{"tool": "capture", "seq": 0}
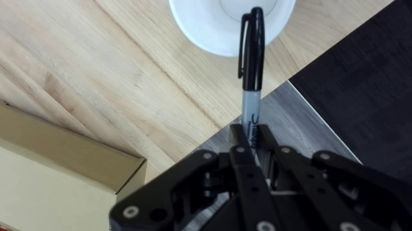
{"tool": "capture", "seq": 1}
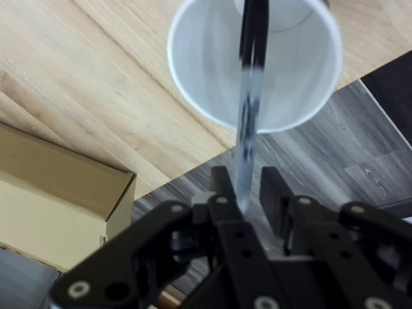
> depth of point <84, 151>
Around 17.5 in.
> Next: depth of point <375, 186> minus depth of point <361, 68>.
48.3 in behind.
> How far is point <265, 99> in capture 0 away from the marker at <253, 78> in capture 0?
About 43.6 in, straight-line.
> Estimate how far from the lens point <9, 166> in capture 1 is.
15.8 in or so.
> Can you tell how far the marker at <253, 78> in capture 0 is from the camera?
About 5.9 in from the camera.
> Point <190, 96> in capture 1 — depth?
7.2 in, roughly.
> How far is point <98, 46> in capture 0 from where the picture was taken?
Its depth is about 13.1 in.
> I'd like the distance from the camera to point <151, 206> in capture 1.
About 87.1 in from the camera.
